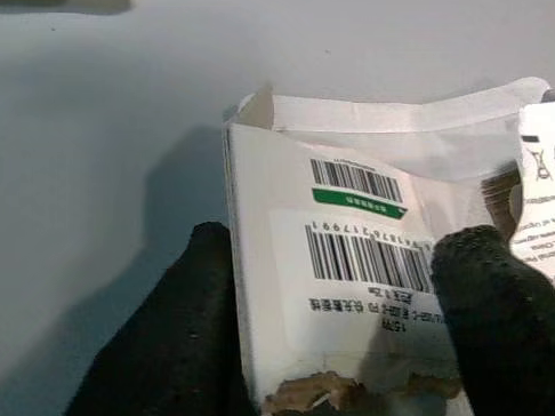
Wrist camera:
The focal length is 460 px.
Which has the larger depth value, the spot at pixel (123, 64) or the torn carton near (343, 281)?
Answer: The spot at pixel (123, 64)
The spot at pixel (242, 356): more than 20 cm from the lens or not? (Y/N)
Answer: N
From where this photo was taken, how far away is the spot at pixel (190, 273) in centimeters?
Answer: 7.5 cm
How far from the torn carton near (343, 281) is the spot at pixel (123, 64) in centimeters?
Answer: 10.0 cm
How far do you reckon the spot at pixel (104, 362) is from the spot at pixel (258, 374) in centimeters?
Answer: 2.1 cm
